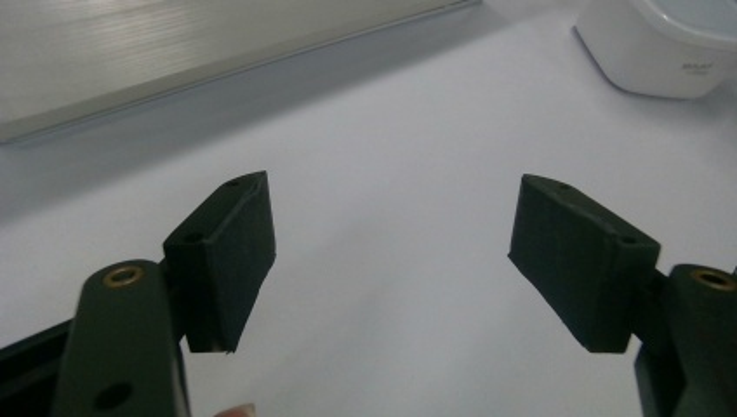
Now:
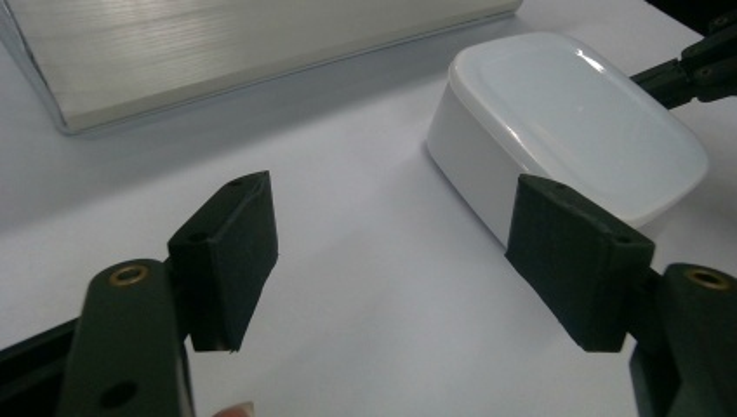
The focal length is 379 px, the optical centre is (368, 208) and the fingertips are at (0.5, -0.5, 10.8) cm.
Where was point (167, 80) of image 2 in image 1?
[110, 81]
